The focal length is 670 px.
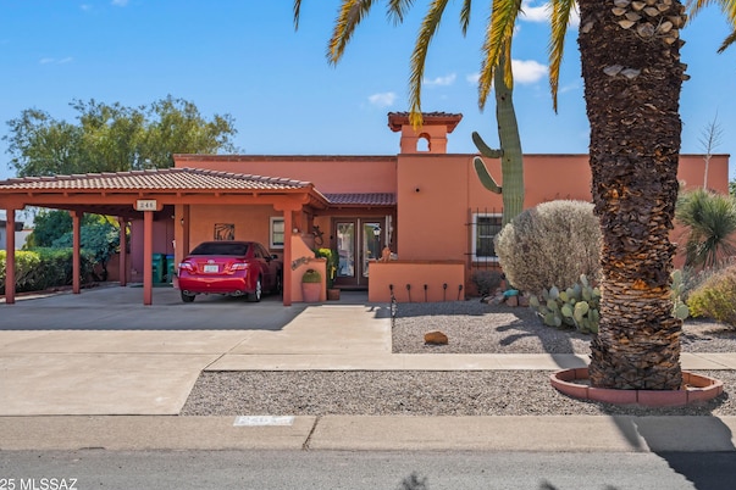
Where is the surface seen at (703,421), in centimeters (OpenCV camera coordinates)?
(307, 161, 618)

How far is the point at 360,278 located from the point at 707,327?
40.5 ft

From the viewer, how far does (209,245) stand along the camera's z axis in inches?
654

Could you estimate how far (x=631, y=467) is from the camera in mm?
5099

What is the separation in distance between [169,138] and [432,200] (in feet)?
77.0

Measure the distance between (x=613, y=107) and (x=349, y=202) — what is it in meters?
14.1

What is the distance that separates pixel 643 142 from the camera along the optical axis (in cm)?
659

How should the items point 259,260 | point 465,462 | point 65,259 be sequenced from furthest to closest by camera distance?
point 65,259 → point 259,260 → point 465,462

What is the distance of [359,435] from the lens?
19.2 feet

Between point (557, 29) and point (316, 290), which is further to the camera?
point (316, 290)

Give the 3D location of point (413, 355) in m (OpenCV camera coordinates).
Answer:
(0.62, 1.52, 9.28)

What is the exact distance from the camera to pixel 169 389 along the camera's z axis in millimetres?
7420

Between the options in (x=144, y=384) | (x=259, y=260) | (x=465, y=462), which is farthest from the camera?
(x=259, y=260)

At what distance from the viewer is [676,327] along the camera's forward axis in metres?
6.75

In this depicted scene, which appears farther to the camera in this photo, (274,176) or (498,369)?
(274,176)

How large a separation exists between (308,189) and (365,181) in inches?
278

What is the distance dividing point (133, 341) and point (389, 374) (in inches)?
180

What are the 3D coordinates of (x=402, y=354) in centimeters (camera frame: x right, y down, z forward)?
(48, 152, 939)

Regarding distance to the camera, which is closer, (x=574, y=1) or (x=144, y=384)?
(x=144, y=384)

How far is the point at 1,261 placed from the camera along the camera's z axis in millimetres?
18973

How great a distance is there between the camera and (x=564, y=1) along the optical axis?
1110cm

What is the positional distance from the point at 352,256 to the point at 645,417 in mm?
16314

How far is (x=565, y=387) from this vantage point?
7.09 metres
